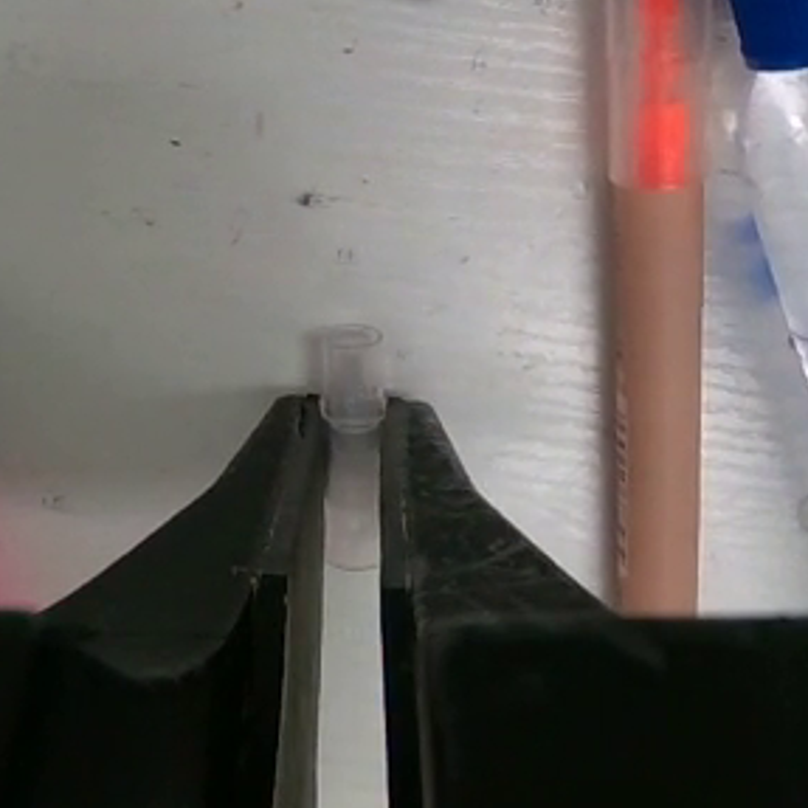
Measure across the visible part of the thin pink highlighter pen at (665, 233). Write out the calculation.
Real size ≈ 1.1 cm
Edges: (612, 235), (702, 233)
Size in the image = √((702 − 612)² + (235 − 233)²) = 90 px
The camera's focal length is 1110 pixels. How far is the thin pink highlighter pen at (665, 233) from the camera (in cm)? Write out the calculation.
Distance = focal length × real size / size in the image = 1110 × 1.1 / 90 = 13.6 cm
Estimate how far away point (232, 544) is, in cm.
9.3
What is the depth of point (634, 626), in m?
0.035
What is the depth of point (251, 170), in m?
0.138
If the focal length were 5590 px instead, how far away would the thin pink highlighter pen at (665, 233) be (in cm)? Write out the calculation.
Distance = focal length × real size / size in the image = 5590 × 1.1 / 90 = 68.3 cm
